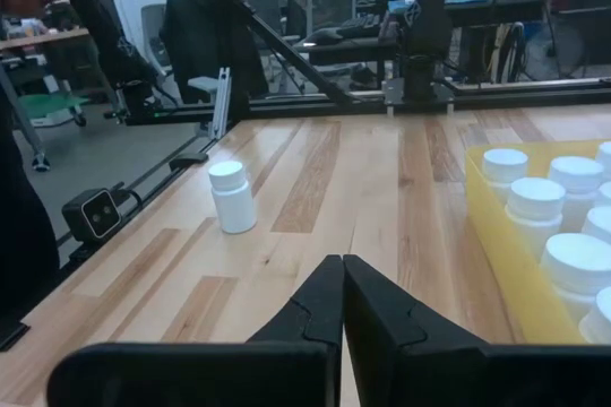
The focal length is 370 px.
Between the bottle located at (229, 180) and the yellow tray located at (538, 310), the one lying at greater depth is the bottle.
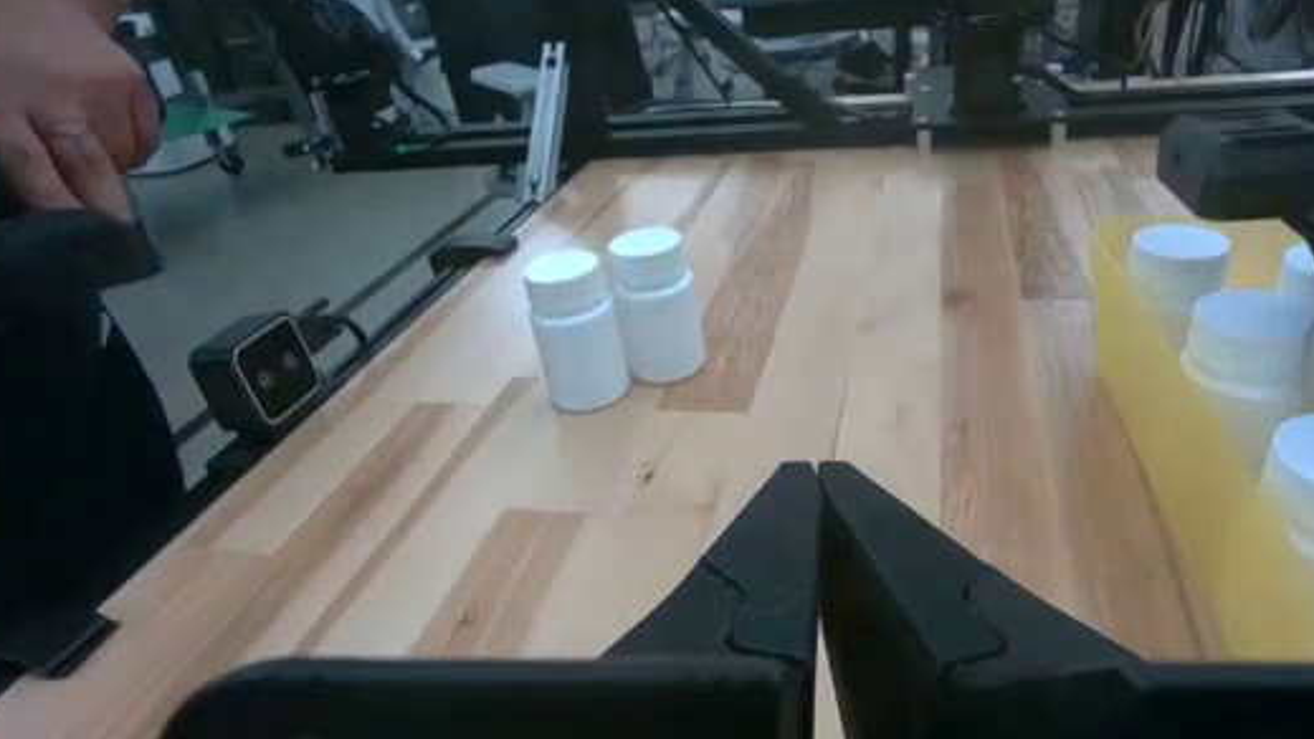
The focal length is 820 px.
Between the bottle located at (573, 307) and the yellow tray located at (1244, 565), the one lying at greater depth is the bottle.
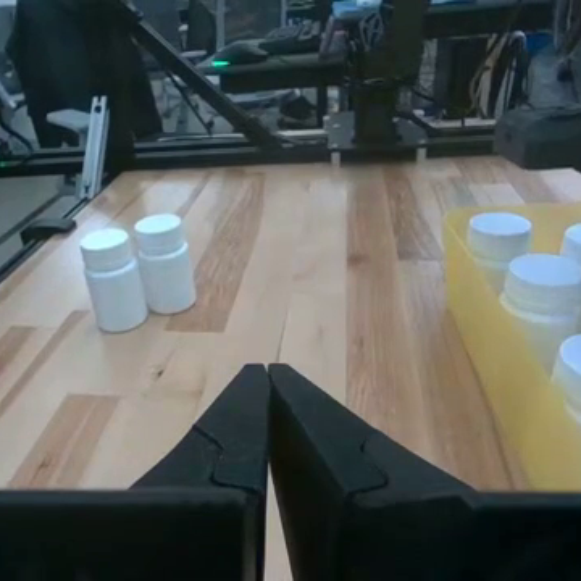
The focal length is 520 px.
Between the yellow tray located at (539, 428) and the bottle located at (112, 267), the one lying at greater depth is the bottle.
